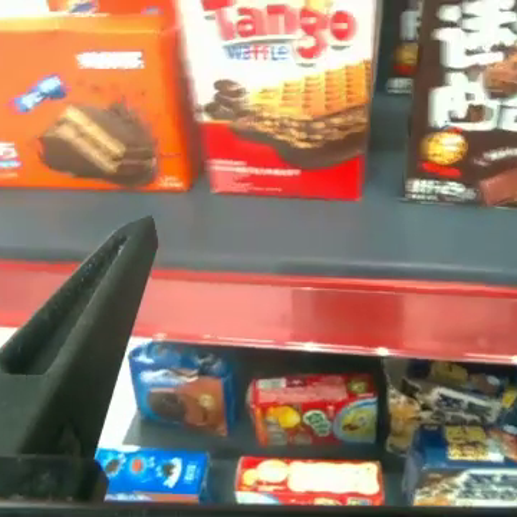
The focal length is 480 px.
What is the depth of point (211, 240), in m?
0.27
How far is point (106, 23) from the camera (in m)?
0.26
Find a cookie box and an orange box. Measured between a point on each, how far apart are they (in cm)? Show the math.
Cookie box: at (275, 480), depth ≈ 49.3 cm
Orange box: at (45, 99), depth ≈ 28.0 cm
Offset in the image plane ≈ 34.1 cm
Depth offset = 49.3 - 28.0 = 21.3 cm
Distance = sqrt(offset in the image plane^2 + depth offset^2) = sqrt(34.1^2 + 21.3^2) = 40.2 cm
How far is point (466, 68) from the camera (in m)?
0.25
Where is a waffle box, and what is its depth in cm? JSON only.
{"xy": [513, 55], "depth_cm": 24.0}
